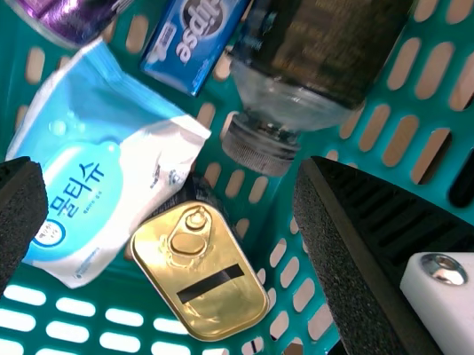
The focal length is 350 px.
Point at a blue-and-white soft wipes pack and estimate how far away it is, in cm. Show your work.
Position in the image: (114, 146)
Endpoints: (23, 118), (143, 219)
Size in the image = sqrt((143 - 23)^2 + (219 - 118)^2) = 157 px
Actual size: about 8.3 cm
Distance from the camera = focal length * actual size / size in the image = 350 * 8.3 / 157 = 18.5 cm
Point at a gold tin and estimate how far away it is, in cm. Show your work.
Position in the image: (187, 250)
Endpoints: (161, 294), (240, 251)
Size in the image = sqrt((240 - 161)^2 + (294 - 251)^2) = 90 px
Actual size: about 5.5 cm
Distance from the camera = focal length * actual size / size in the image = 350 * 5.5 / 90 = 21.4 cm
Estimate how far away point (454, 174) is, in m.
0.13
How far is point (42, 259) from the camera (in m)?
0.19
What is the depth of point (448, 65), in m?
0.15
